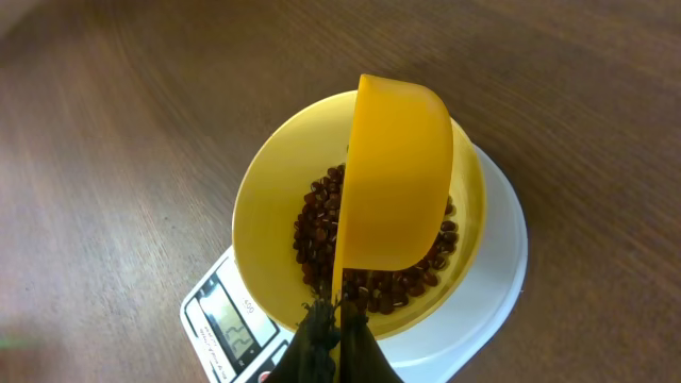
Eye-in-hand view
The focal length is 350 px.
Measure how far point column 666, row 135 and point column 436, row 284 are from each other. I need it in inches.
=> 6.5 inches
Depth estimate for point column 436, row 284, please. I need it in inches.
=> 6.6 inches
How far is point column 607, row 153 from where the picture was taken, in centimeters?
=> 20.4 centimeters
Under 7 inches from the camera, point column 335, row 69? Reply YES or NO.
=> NO
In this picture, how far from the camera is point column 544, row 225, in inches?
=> 7.9 inches
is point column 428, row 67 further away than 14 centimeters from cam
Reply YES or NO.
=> YES
